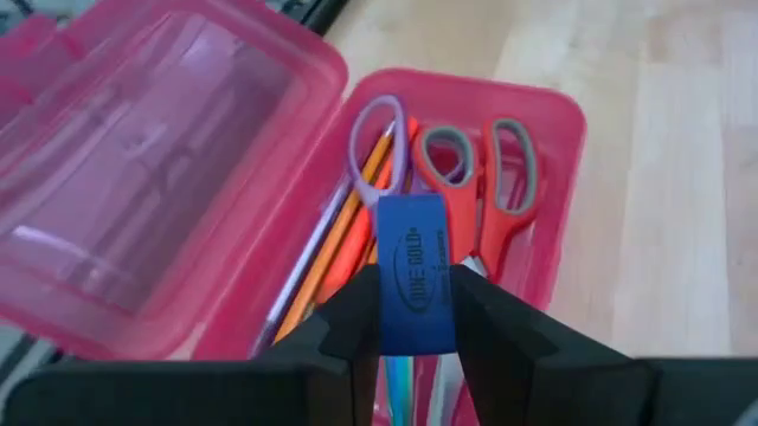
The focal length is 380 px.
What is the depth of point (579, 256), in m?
0.201
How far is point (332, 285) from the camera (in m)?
0.204
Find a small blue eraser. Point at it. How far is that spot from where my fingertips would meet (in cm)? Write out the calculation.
Where the fingertips would meet: pixel (417, 283), depth ≈ 11.0 cm
Small blue eraser: pixel (415, 266), depth ≈ 10.6 cm
Ahead = object depth - fingertip depth = 10.6 - 11.0 = -0.4 cm
Right of the fingertips ≈ -0.1 cm
Down from the fingertips ≈ -0.5 cm
Total distance = √(ahead² + right² + down²) = √((-0.4)² + (-0.1)² + (-0.5)²) = 0.6 cm
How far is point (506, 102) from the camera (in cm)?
22.3
